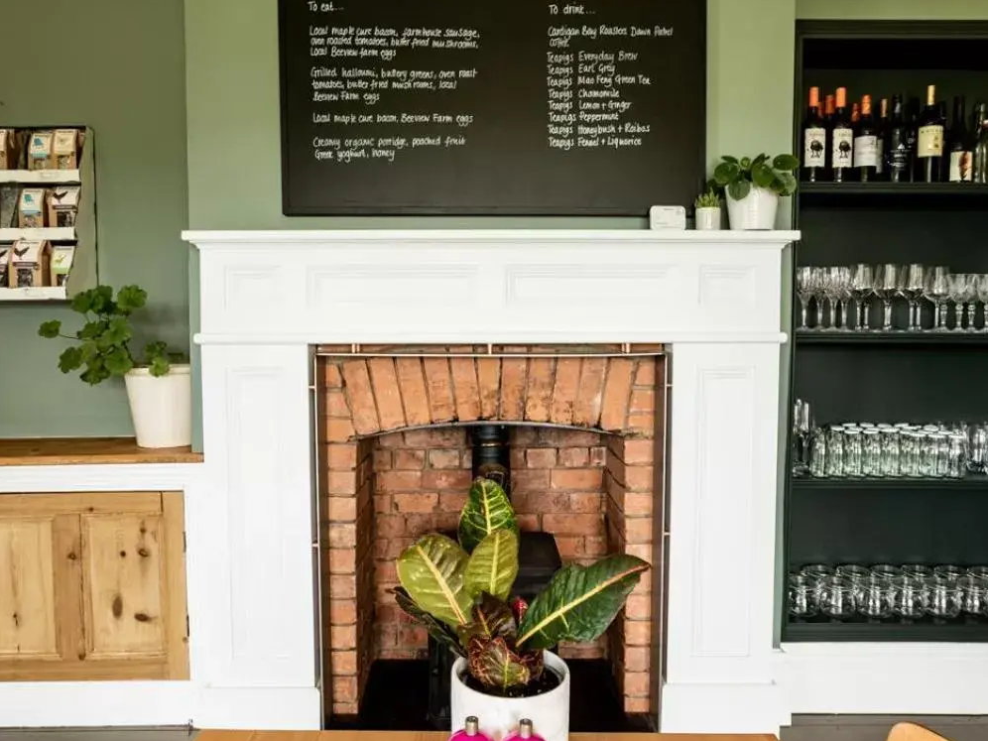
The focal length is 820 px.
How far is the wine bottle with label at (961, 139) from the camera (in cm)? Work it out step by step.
Edge pixels: (959, 96), (959, 182)
Real size ≈ 28.3 cm
Size in pixels = 182 − 96 = 86 px
Depth = focal length × real size ÷ size in pixels = 820 × 28.3 ÷ 86 = 269.8 cm
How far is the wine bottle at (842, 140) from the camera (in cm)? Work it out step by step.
Edge pixels: (841, 87), (841, 182)
Real size ≈ 30.0 cm
Size in pixels = 182 − 87 = 95 px
Depth = focal length × real size ÷ size in pixels = 820 × 30.0 ÷ 95 = 258.9 cm
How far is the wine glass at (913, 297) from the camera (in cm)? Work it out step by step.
Edge pixels: (915, 263), (909, 331)
Real size ≈ 21.9 cm
Size in pixels = √((915 − 909)² + (331 − 263)²) = 68 px
Depth = focal length × real size ÷ size in pixels = 820 × 21.9 ÷ 68 = 264.1 cm
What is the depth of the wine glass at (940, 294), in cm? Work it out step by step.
Edge pixels: (940, 265), (933, 331)
Real size ≈ 21.1 cm
Size in pixels = √((940 − 933)² + (331 − 265)²) = 66 px
Depth = focal length × real size ÷ size in pixels = 820 × 21.1 ÷ 66 = 262.2 cm
